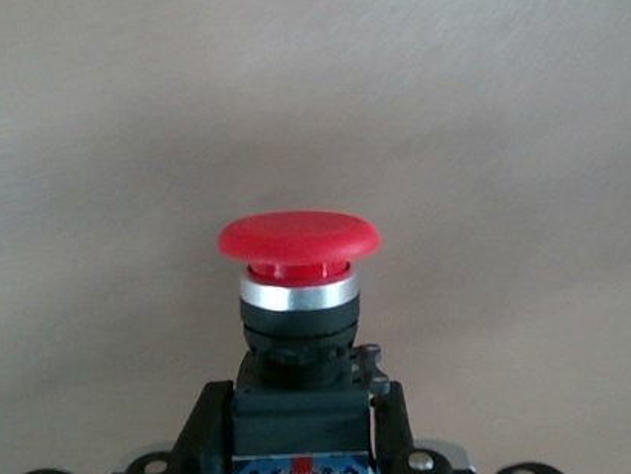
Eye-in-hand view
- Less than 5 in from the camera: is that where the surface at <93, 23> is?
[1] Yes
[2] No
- 2
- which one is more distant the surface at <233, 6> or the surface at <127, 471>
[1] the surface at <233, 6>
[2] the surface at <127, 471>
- 1
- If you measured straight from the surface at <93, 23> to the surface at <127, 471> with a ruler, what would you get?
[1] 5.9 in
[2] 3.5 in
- 1
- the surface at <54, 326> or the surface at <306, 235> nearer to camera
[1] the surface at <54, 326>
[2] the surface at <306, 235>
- 2
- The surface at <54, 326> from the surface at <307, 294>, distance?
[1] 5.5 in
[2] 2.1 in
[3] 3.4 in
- 1
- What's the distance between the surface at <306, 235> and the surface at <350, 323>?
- 1.0 in
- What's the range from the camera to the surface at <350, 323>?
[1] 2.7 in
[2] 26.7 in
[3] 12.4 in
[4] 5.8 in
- 4
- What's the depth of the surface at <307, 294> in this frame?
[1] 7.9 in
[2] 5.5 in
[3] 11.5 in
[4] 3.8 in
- 2
